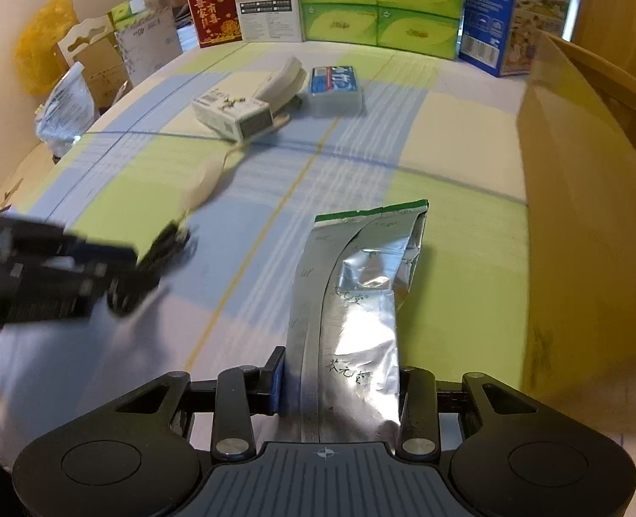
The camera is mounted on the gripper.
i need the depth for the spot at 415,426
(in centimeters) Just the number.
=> 6.2
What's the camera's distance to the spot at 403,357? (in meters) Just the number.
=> 0.170
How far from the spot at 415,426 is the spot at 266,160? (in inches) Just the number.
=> 10.4
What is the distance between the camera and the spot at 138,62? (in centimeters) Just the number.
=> 88.1
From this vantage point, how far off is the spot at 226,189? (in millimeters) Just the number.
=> 264
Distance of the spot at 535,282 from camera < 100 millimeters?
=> No.
